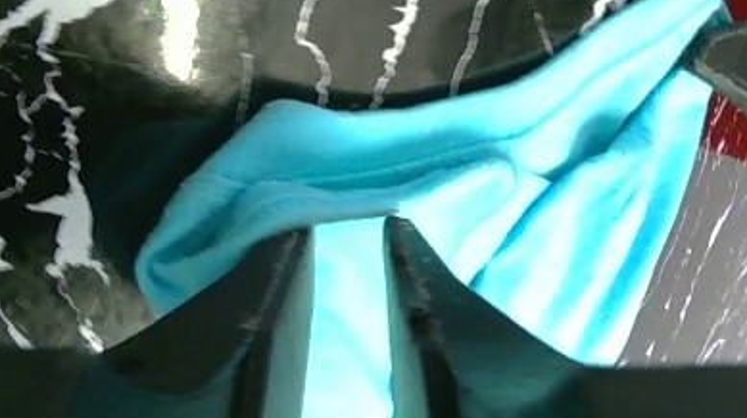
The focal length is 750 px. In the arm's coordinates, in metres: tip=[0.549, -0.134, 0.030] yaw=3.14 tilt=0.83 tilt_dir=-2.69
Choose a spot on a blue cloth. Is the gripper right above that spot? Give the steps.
Blue cloth: pixel (542, 183)
Going straight down, the gripper lands at: (346, 228)
Gap right in the picture ≈ 0.079 m
Gap up in the picture ≈ -0.028 m (as if seen from straight overhead; perspective puts the point's pixel above the landing spot)
Picture right, in the arm's axes = (cos(yaw), sin(yaw)) = (cos(3.14), sin(3.14)) = (-1.000, 0.002)
Picture up, in the arm's axes = (-sin(yaw), cos(yaw)) = (-0.002, -1.000)
Move = gap right × picture right + gap up × picture up = 0.079 × (-1.000, 0.002) + (-0.028) × (-0.002, -1.000) = (-0.079, 0.028) m
Target = tip + move = (0.549, -0.134) + (-0.079, 0.028) = (0.470, -0.106) m
Length of the move = √((-0.079)² + 0.028²) = 0.084 m
Lined up (within 0.02 m)? 0.084 ≥ 0.02, so no
